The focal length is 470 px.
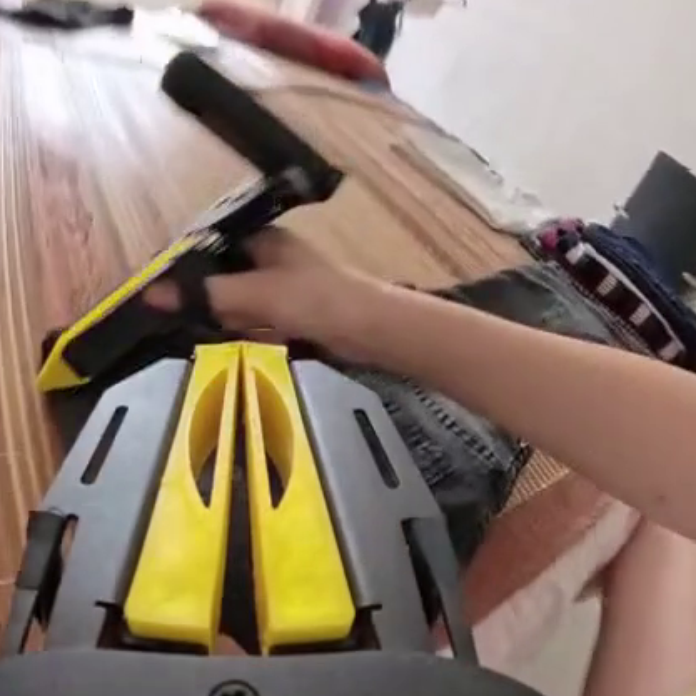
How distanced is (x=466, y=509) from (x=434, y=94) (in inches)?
220.11

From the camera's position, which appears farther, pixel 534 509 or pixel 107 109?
pixel 107 109

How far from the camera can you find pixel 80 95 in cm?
94.3

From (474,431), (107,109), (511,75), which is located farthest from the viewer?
(511,75)

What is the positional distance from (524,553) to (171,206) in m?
0.778

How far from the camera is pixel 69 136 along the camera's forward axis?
77.6 cm

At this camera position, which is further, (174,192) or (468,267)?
(468,267)

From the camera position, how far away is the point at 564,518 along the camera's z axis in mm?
701

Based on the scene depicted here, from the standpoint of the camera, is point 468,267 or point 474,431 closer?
point 474,431

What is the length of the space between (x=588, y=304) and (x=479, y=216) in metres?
0.455

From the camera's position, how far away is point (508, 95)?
4.512 metres

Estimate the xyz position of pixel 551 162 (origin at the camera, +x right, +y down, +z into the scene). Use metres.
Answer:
(2.100, -1.794, 4.387)

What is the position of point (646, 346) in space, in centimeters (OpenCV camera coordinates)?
(94.5, -0.5, 135.5)

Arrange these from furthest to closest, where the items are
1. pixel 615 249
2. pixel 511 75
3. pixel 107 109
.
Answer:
pixel 511 75 → pixel 615 249 → pixel 107 109

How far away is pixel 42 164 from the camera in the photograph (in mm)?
668

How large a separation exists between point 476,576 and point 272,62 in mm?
2282

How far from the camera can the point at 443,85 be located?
499.4cm

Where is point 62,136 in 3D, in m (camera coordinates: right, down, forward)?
(-0.551, -0.436, 0.768)

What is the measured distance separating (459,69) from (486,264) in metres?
4.671

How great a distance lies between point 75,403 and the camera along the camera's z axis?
0.392 m

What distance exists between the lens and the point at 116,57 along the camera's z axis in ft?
4.298

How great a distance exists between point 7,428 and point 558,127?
510.7 cm

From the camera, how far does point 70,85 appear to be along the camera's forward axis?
974 millimetres
